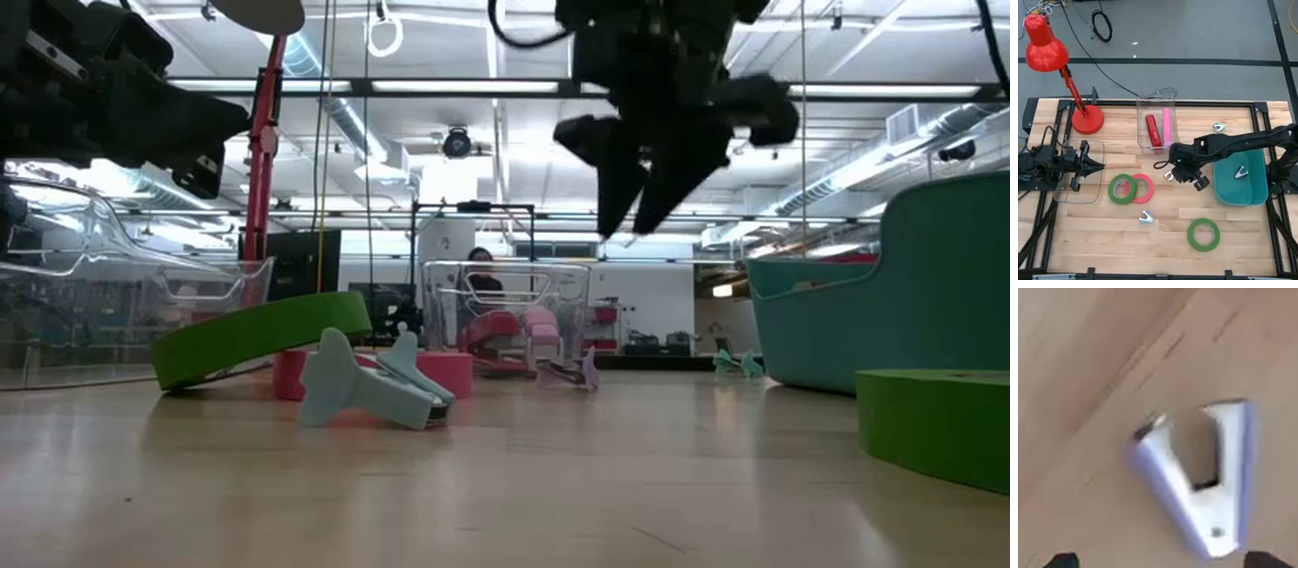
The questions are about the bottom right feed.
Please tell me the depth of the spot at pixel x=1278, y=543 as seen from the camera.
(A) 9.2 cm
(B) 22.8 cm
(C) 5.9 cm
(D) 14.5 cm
B
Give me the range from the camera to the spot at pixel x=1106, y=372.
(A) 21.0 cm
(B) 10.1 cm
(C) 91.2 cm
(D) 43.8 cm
A
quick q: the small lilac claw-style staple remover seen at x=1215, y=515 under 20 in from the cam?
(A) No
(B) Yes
B
